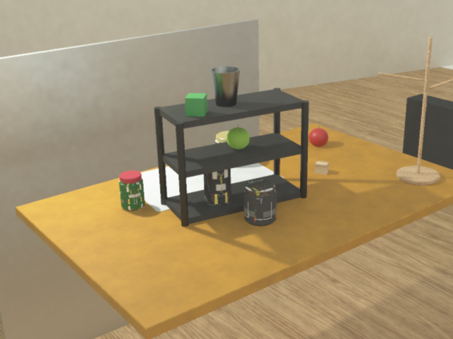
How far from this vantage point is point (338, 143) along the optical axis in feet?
7.348

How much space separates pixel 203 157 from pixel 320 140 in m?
0.588

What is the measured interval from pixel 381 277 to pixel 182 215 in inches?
60.17

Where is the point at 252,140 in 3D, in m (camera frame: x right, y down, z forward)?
(0.073, -0.081, 1.844)

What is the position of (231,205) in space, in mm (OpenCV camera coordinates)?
(14, 97, 1760)

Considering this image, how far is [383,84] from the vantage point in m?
5.981

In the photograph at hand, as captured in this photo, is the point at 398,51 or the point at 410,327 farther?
the point at 398,51

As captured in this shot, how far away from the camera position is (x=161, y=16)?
5.247 metres

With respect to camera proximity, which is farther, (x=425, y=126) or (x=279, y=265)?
(x=425, y=126)

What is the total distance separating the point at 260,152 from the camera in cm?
175.8

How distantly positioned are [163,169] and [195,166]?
5.20 inches

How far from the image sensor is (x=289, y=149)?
5.815ft

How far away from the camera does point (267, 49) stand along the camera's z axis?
18.769 feet

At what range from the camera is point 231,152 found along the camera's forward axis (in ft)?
5.771

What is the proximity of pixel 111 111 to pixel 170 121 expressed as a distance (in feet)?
2.372

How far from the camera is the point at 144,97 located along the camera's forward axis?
237.2 cm

